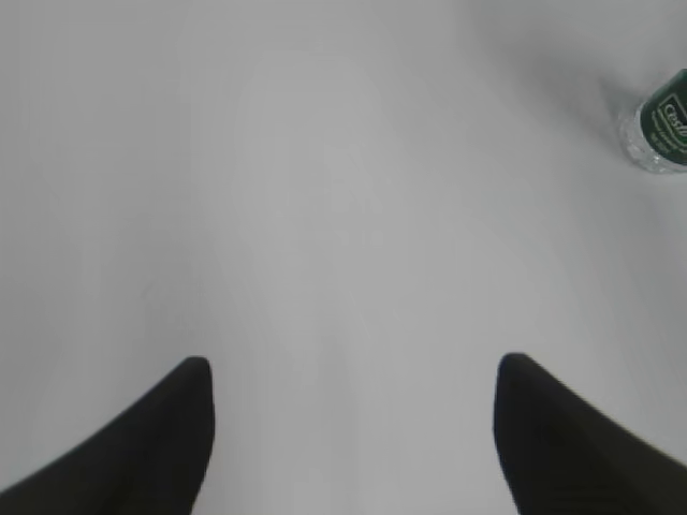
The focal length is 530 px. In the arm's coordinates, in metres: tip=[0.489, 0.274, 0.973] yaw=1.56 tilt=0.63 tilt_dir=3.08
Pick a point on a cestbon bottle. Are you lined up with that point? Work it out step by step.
Cestbon bottle: pixel (663, 121)
Going straight down, the gripper lands at: (336, 387)
Offset right in the image: about 0.214 m
Offset up in the image: about 0.172 m
Image right, in the arm's axes = (cos(yaw), sin(yaw)) = (cos(1.56), sin(1.56)) = (0.011, 1.000)
Image up, in the arm's axes = (-sin(yaw), cos(yaw)) = (-1.000, 0.011)
Move = offset right * image right + offset up * image up = 0.214 * (0.011, 1.000) + 0.172 * (-1.000, 0.011) = (-0.170, 0.216) m
New position = tip + move = (0.489, 0.274) + (-0.170, 0.216) = (0.319, 0.490) m
Distance to move = sqrt((-0.170)^2 + 0.216^2) = 0.275 m
Lined up (within 0.02 m)? 0.275 >= 0.02, so no
